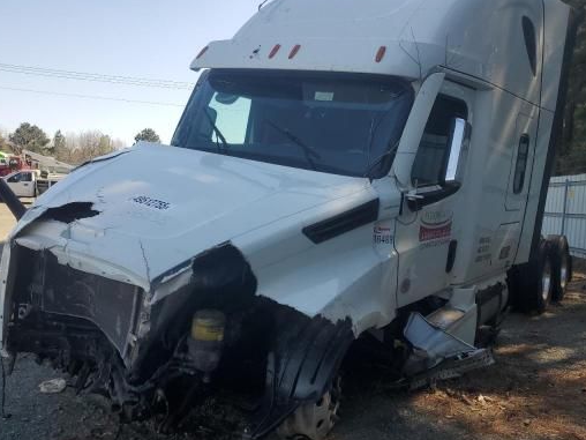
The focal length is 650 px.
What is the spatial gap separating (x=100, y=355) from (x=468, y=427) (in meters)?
2.78

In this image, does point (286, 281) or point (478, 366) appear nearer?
point (286, 281)

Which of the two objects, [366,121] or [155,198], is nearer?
[155,198]

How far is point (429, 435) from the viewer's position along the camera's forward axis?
4.71m

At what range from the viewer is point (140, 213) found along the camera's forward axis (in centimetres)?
392

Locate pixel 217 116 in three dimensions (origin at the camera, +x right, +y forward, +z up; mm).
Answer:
(-639, 5466, 878)

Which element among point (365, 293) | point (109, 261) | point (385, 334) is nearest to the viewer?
point (109, 261)

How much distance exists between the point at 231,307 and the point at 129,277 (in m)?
0.66

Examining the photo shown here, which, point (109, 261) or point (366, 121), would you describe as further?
point (366, 121)

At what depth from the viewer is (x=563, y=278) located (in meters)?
10.4

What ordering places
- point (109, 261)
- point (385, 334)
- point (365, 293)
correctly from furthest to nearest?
point (385, 334), point (365, 293), point (109, 261)

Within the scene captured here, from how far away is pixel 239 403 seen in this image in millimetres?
4369

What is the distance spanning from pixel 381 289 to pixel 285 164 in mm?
1159

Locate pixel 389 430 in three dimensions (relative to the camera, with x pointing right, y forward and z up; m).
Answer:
(0.71, 4.77, -1.55)

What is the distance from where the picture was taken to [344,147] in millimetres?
4772

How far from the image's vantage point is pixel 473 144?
5868 mm

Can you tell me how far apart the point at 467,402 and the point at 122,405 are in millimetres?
3010

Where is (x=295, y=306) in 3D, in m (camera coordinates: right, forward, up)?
(0.02, 3.77, -0.51)

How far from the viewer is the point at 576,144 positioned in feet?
82.6

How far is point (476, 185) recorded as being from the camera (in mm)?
5871

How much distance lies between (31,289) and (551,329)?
6.91 metres

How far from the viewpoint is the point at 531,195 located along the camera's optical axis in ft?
24.0

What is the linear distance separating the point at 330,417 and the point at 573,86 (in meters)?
21.8
